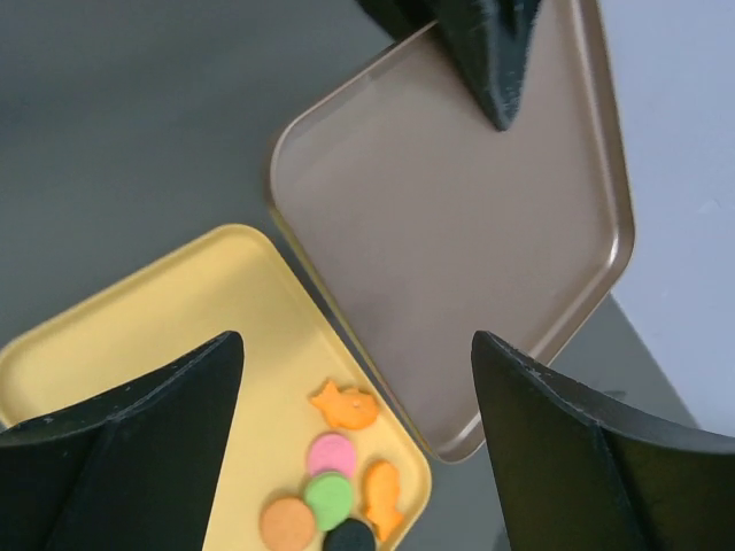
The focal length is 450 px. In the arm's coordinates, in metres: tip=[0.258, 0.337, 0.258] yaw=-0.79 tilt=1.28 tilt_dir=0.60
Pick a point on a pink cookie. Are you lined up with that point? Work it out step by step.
Pink cookie: pixel (333, 452)
Where the gripper would land if lowered vertically: (194, 397)
Gap right in the picture ~ 0.117 m
Gap up in the picture ~ -0.040 m
Picture right, in the arm's axes = (cos(yaw), sin(yaw)) = (cos(-0.79), sin(-0.79)) = (0.704, -0.710)
Picture up, in the arm's axes = (-sin(yaw), cos(yaw)) = (0.710, 0.704)
Move = gap right * picture right + gap up * picture up = 0.117 * (0.704, -0.710) + (-0.040) * (0.710, 0.704) = (0.054, -0.111) m
Target = tip + move = (0.258, 0.337) + (0.054, -0.111) = (0.312, 0.226) m
Distance to move = sqrt(0.054**2 + (-0.111)**2) = 0.123 m
Lined up (within 0.02 m)? 0.123 >= 0.02, so no
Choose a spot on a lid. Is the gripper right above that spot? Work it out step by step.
Lid: pixel (440, 226)
Where the gripper would land if lowered vertically: (194, 397)
Gap right in the picture ~ 0.051 m
Gap up in the picture ~ 0.060 m
Picture right, in the arm's axes = (cos(yaw), sin(yaw)) = (cos(-0.79), sin(-0.79)) = (0.704, -0.710)
Picture up, in the arm's axes = (-sin(yaw), cos(yaw)) = (0.710, 0.704)
Move = gap right * picture right + gap up * picture up = 0.051 * (0.704, -0.710) + 0.060 * (0.710, 0.704) = (0.079, 0.006) m
Target = tip + move = (0.258, 0.337) + (0.079, 0.006) = (0.337, 0.343) m
Distance to move = sqrt(0.079**2 + 0.006**2) = 0.079 m
Lined up (within 0.02 m)? 0.079 >= 0.02, so no
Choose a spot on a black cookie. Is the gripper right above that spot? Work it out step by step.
Black cookie: pixel (353, 534)
Where the gripper would land if lowered vertically: (194, 397)
Gap right in the picture ~ 0.134 m
Gap up in the picture ~ -0.102 m
Picture right, in the arm's axes = (cos(yaw), sin(yaw)) = (cos(-0.79), sin(-0.79)) = (0.704, -0.710)
Picture up, in the arm's axes = (-sin(yaw), cos(yaw)) = (0.710, 0.704)
Move = gap right * picture right + gap up * picture up = 0.134 * (0.704, -0.710) + (-0.102) * (0.710, 0.704) = (0.022, -0.167) m
Target = tip + move = (0.258, 0.337) + (0.022, -0.167) = (0.280, 0.170) m
Distance to move = sqrt(0.022**2 + (-0.167)**2) = 0.168 m
Lined up (within 0.02 m)? 0.168 >= 0.02, so no
